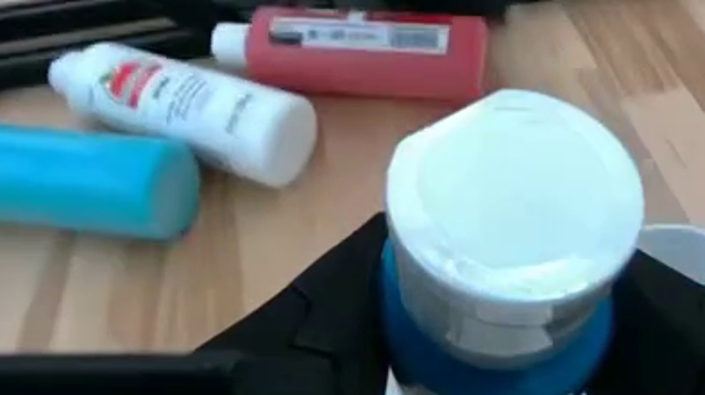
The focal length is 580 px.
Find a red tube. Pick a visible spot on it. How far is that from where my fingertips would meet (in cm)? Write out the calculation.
Where the fingertips would meet: pixel (480, 238), depth ≈ 10.9 cm
Red tube: pixel (364, 52), depth ≈ 32.5 cm
Forward = object depth − fingertip depth = 32.5 − 10.9 = 21.6 cm
Right of the fingertips ≈ -4.4 cm
Down from the fingertips ≈ -6.8 cm
Straight-line distance = √(forward² + right² + down²) = √(21.6² + (-4.4)² + (-6.8)²) = 23.1 cm
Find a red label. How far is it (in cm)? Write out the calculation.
Pixel: (133, 83)
Edge pixels: (115, 98), (140, 59)
Apparent size = √((140 − 115)² + (98 − 59)²) = 46 px
Physical size ≈ 2.5 cm
Distance = focal length × physical size ÷ apparent size = 580 × 2.5 ÷ 46 = 31.5 cm
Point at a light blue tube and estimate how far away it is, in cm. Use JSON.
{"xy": [42, 174], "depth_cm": 27.8}
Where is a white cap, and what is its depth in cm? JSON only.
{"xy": [512, 202], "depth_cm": 6.7}
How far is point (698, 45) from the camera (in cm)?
37.6
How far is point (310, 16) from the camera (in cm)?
33.5
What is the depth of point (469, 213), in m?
0.067
